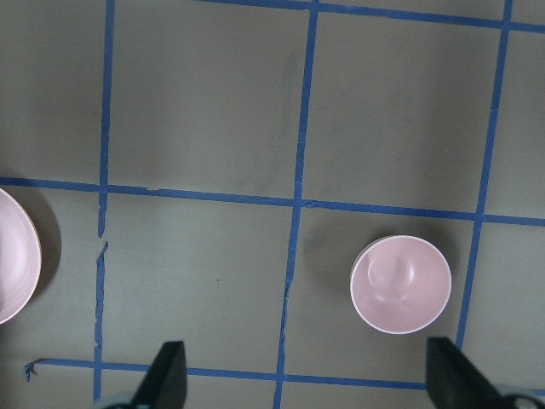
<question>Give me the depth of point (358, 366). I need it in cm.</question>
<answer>53.1 cm</answer>
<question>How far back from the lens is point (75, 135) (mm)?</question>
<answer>483 mm</answer>
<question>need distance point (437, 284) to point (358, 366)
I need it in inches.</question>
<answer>6.1 in</answer>
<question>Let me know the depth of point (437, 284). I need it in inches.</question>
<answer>19.0 in</answer>
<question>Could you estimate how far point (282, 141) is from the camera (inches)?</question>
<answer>19.2 in</answer>
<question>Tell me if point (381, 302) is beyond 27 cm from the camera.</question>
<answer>yep</answer>
